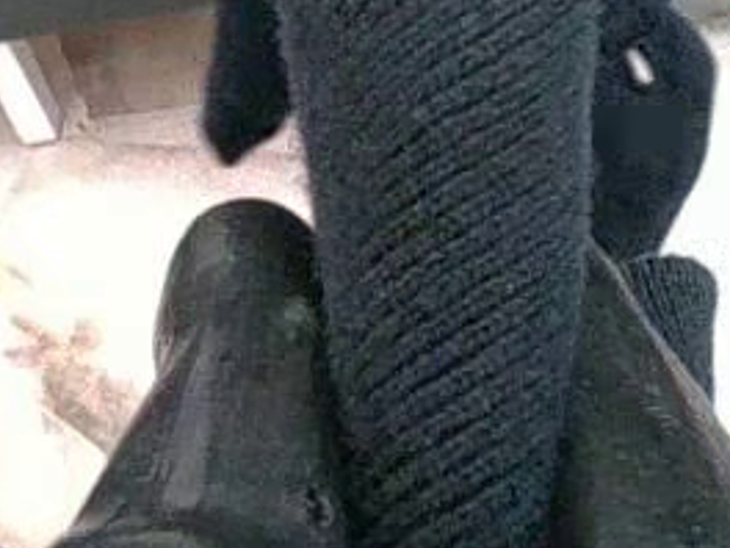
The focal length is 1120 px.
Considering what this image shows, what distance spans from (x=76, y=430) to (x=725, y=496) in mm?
898

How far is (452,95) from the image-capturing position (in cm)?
6.2

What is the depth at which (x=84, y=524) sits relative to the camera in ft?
0.19

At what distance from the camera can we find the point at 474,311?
63mm

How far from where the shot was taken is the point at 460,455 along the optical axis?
63 millimetres

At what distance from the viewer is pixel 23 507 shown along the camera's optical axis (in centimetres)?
88.3

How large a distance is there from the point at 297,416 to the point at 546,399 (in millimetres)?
14

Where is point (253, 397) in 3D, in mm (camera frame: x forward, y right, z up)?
(63, -6, -7)

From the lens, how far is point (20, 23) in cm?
85.5

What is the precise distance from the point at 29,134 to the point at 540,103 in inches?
43.06

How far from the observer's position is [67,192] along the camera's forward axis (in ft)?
3.50

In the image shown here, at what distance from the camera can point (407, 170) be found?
0.204 feet

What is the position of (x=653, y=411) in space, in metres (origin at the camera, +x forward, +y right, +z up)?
(0.066, 0.016, -0.007)

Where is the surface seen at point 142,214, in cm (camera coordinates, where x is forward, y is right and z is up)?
(103.8, -21.1, 5.6)

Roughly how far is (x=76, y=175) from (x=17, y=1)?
266 millimetres

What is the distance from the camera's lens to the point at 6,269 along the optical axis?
1.02 m
